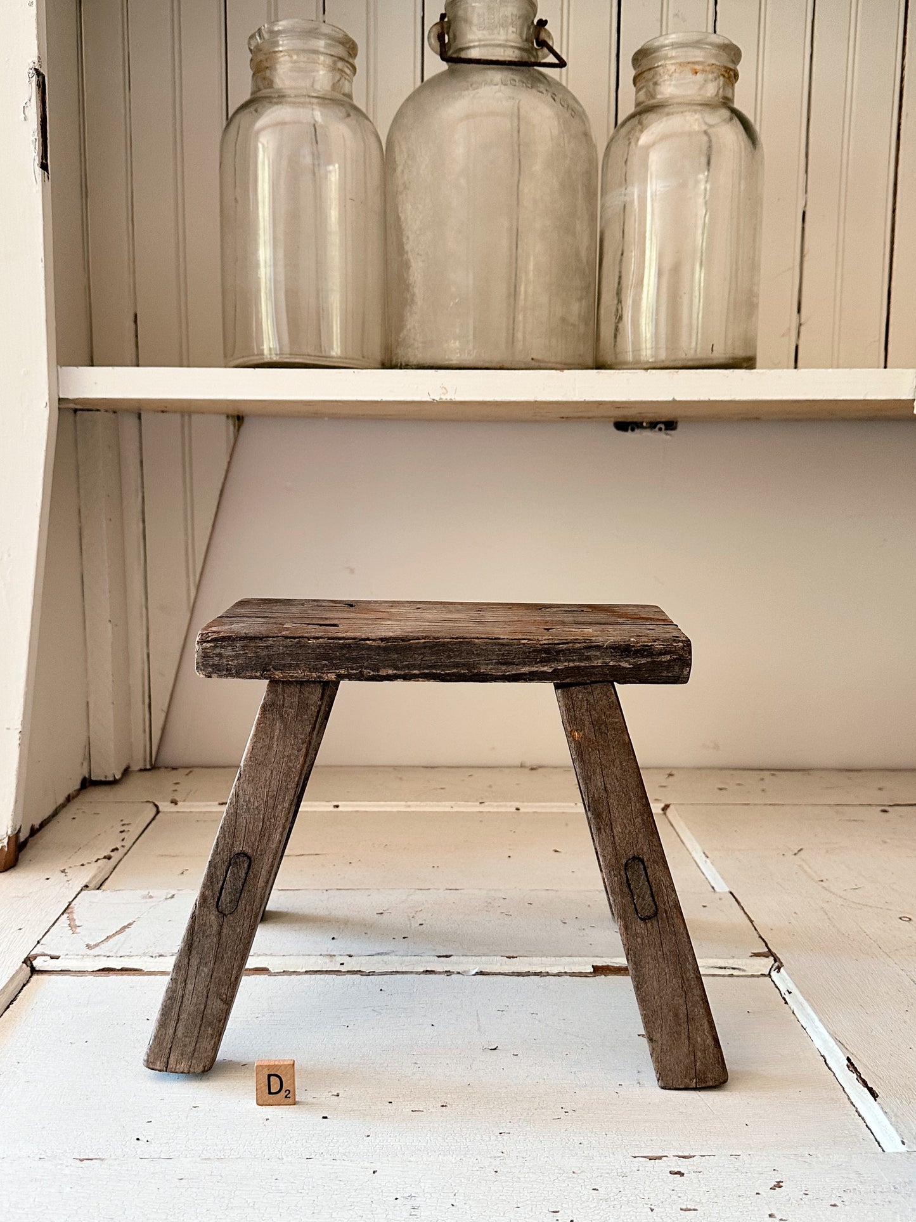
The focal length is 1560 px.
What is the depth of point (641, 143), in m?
0.971
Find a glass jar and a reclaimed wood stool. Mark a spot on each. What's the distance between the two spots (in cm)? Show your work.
Glass jar: at (303, 207), depth: about 96.7 cm
Reclaimed wood stool: at (449, 657), depth: about 73.4 cm
Difference across the image: about 28.7 cm
Depth difference = 96.7 - 73.4 = 23.3 cm
Total distance = sqrt(difference across the image^2 + depth difference^2) = sqrt(28.7^2 + 23.3^2) = 37.0 cm
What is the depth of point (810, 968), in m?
0.834
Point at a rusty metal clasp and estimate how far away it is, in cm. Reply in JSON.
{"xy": [502, 64], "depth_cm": 95.3}
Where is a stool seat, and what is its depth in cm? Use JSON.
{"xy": [442, 643], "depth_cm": 73.3}
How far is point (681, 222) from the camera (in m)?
0.966
